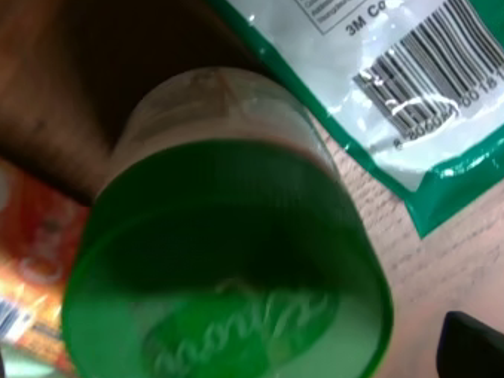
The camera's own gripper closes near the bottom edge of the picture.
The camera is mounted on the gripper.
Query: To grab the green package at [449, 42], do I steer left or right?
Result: My answer: right.
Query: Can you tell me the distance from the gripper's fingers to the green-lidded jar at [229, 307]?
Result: Estimated at 1.3 cm.
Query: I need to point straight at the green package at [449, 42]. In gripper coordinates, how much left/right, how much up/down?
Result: It's 6.9 cm right and 5.1 cm up.
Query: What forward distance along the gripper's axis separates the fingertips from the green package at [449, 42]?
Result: 7.1 cm ahead.
